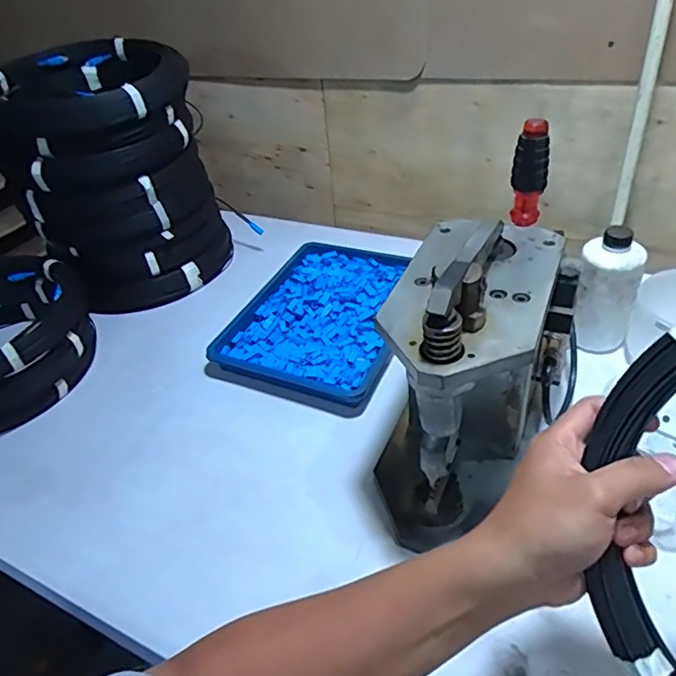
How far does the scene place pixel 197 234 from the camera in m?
0.912

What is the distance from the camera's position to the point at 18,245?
1486 millimetres

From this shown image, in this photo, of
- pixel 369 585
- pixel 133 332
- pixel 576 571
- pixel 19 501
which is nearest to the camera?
pixel 576 571

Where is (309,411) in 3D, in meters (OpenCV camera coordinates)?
(-0.036, 0.092, 0.697)

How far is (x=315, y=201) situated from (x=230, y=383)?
0.562 m

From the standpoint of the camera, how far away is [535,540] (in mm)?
315

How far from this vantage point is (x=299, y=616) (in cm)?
36.9

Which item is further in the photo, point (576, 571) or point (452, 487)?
point (452, 487)

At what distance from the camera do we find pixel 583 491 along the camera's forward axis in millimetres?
315

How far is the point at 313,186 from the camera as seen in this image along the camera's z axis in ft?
3.770

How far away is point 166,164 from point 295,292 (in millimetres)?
270

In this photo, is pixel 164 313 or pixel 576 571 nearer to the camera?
pixel 576 571

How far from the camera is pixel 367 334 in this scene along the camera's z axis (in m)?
0.785

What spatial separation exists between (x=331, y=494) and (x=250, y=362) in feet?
0.761

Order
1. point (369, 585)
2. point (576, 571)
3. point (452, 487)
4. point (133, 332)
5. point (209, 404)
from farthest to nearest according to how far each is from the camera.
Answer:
point (133, 332), point (209, 404), point (452, 487), point (369, 585), point (576, 571)

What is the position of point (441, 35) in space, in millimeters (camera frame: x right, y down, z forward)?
(167, -490, 887)

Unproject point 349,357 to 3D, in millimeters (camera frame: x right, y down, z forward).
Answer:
(16, 26, 751)

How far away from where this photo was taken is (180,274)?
0.899 meters

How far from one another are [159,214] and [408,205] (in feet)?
1.576

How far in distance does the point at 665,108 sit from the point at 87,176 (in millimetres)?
823

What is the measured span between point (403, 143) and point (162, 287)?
49.9 centimetres

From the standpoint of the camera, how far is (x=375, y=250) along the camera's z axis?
3.084ft

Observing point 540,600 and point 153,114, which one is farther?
point 153,114
